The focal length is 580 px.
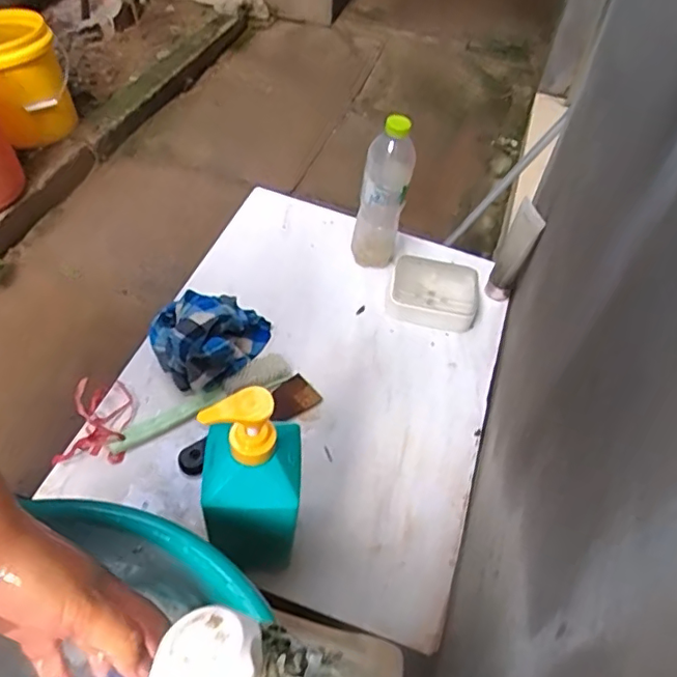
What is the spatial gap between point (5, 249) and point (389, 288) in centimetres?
100.9

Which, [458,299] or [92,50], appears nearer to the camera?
[458,299]

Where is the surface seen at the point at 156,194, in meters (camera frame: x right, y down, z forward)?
(-0.498, -0.392, 1.601)

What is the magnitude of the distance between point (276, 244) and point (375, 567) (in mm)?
514

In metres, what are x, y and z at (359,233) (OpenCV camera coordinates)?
(0.031, -0.153, 0.855)

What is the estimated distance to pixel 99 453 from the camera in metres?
0.65

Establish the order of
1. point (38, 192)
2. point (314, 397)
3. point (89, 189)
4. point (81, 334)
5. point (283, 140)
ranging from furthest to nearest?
1. point (283, 140)
2. point (89, 189)
3. point (38, 192)
4. point (81, 334)
5. point (314, 397)

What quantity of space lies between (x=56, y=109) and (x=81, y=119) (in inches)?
4.85

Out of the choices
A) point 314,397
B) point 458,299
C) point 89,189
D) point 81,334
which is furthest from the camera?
point 89,189

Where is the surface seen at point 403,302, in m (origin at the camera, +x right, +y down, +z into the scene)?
(0.094, -0.051, 0.827)

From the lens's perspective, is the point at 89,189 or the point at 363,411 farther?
the point at 89,189

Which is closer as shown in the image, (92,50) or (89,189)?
(89,189)

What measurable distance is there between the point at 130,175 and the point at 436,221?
0.91 meters

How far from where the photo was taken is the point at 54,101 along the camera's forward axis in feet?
4.88

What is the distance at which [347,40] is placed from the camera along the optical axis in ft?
6.82

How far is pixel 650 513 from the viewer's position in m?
0.22

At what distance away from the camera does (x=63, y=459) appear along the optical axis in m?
0.64

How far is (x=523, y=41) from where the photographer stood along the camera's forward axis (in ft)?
7.87

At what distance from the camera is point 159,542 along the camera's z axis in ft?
1.28

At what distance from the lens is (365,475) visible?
67.3 cm

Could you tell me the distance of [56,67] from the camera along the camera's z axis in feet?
4.96

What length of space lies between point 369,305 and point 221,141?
1.13 m

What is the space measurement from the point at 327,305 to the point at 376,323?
0.257 feet
